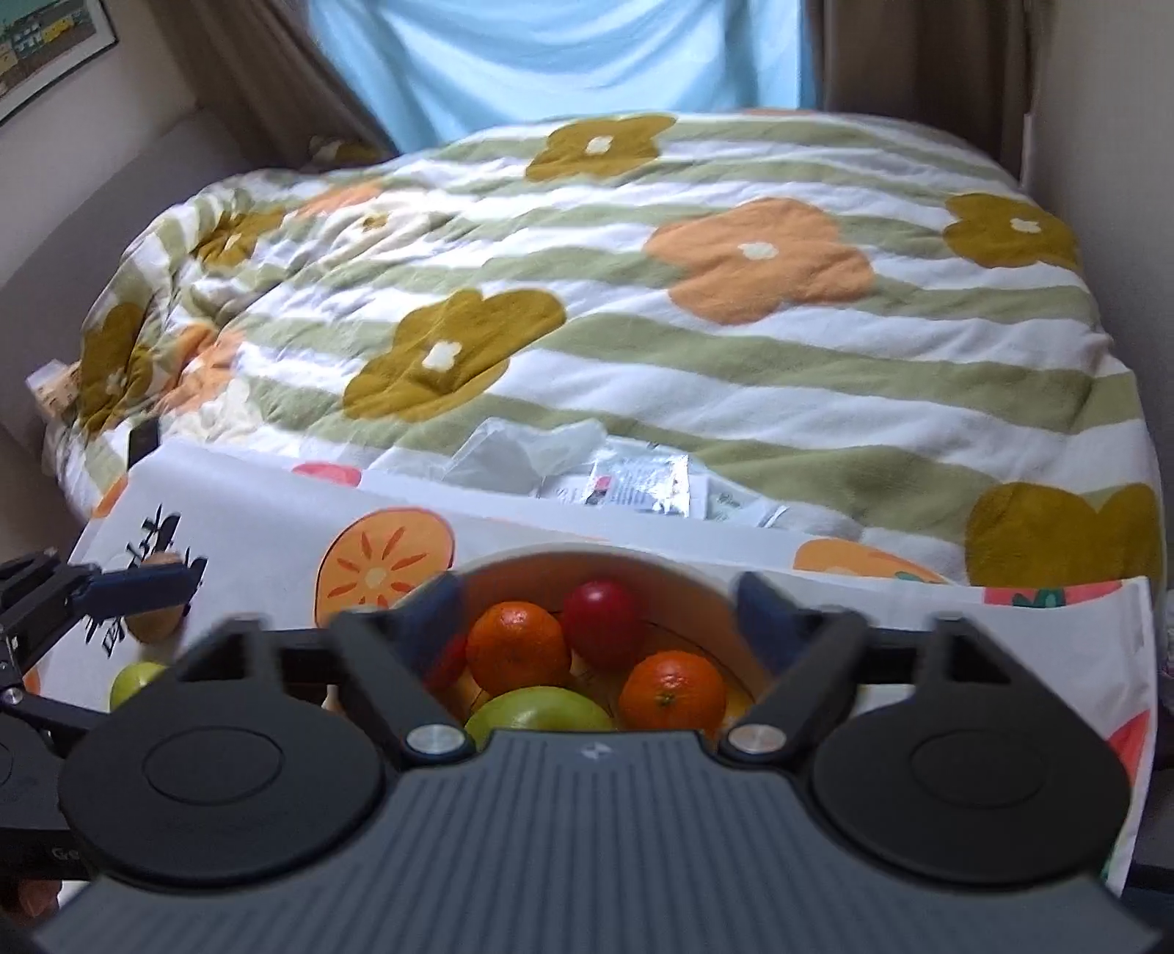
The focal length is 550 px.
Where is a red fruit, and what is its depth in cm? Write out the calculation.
Pixel: (605, 617)
Edges: (562, 625), (648, 625)
Span in pixels = 648 - 562 = 86 px
Physical span ≈ 3.1 cm
Depth = focal length * physical span / span in pixels = 550 * 3.1 / 86 = 19.8 cm
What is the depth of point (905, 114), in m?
0.875
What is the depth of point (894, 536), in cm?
38.1
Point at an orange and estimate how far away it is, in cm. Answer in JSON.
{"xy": [517, 646], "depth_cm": 18.4}
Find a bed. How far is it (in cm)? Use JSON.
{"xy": [660, 331], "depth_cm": 57.7}
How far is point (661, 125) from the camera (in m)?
0.877
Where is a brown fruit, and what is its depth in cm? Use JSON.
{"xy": [158, 621], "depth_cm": 24.2}
